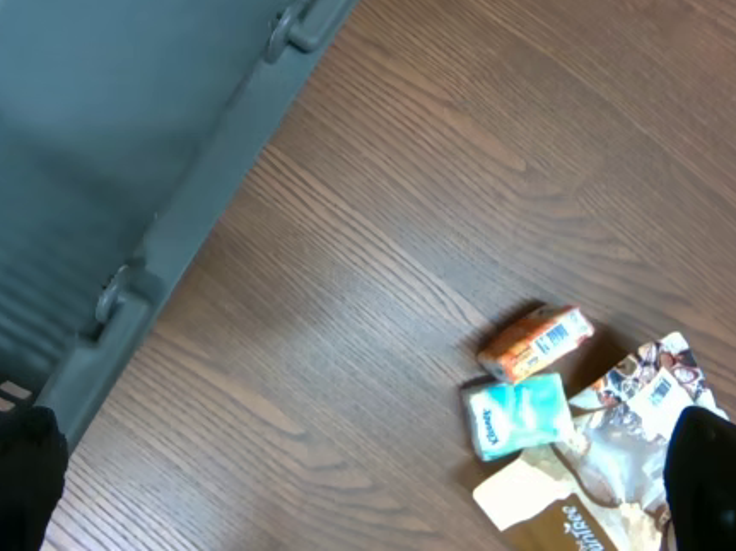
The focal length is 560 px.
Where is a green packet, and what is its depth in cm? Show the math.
Position in the image: (518, 413)
Edges: (469, 426), (565, 402)
Size in pixels = sqrt((565 - 469)**2 + (426 - 402)**2) = 99 px
Real size ~ 7.7 cm
Depth = focal length * real size / size in pixels = 560 * 7.7 / 99 = 43.6 cm
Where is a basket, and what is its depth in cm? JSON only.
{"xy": [45, 81], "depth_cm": 40.8}
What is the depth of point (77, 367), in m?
0.16
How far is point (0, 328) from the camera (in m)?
0.40
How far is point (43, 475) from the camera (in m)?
0.09
